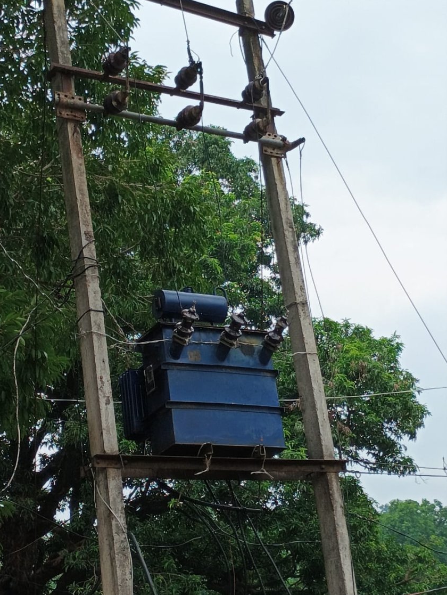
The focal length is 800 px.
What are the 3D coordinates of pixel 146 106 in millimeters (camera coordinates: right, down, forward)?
(-913, -2269, 9505)

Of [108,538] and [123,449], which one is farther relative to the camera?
[123,449]

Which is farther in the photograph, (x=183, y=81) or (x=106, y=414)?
(x=183, y=81)

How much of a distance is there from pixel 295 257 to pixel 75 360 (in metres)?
5.46

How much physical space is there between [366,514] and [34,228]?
6.62 meters

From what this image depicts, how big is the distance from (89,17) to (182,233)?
9.30 feet

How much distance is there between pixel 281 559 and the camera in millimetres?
12136

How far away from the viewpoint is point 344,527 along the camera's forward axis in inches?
204

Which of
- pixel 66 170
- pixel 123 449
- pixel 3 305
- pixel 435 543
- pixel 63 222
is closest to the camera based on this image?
pixel 66 170

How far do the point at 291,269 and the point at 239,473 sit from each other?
157 cm

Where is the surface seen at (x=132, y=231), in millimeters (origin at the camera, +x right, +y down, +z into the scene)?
(-1100, -793, 9701)

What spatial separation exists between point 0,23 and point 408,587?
399 inches

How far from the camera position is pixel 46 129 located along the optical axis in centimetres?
884

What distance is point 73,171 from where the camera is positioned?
17.3 feet

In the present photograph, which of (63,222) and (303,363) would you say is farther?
(63,222)

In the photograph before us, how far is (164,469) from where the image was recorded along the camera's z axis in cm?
479

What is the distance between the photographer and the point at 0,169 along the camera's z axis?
8.51 meters

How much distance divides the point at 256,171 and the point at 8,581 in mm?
10807

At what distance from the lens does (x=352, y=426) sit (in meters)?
13.2

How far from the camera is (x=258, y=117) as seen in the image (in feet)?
20.6

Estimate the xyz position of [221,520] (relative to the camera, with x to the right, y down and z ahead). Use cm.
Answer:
(-3, 339, 1217)

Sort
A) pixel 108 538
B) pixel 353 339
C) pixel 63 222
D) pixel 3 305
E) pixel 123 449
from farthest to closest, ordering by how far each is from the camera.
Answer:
pixel 353 339
pixel 123 449
pixel 63 222
pixel 3 305
pixel 108 538

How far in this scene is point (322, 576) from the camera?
38.9 feet
